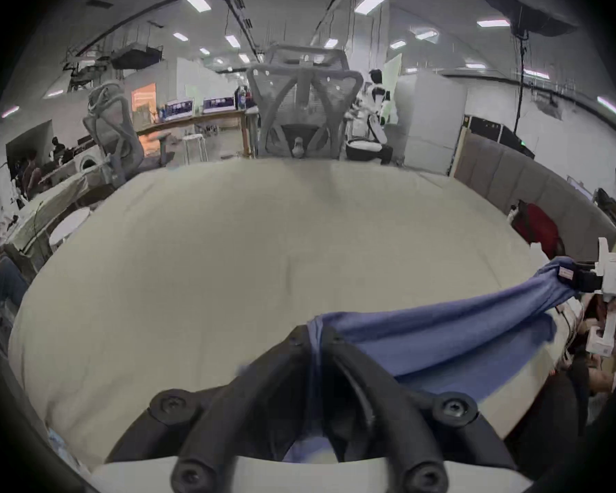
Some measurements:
### Depth to the spot at pixel <293, 137>, please. Tell me briefly.
Somewhere near 35.2 inches.

### The spot at pixel <227, 156> and the spot at pixel <422, 379>: which one is nearer to the camera? Tell me briefly.
The spot at pixel <422, 379>, it seems.

### Now determine: the spot at pixel <236, 152> or the spot at pixel <236, 390>, which is farther from the camera? Tell me briefly.
It would be the spot at pixel <236, 152>.

### Say the depth of the spot at pixel <398, 85>. Tell me briefly.
96.9 inches.

### If you stretched a string from the spot at pixel <227, 156> straight to the spot at pixel <236, 152>, how long would it be? Tell me briefly.
They're about 15.2 inches apart.

### Give me the depth of the spot at pixel <201, 209>. Tell me briefly.
The spot at pixel <201, 209> sits about 18.8 inches away.

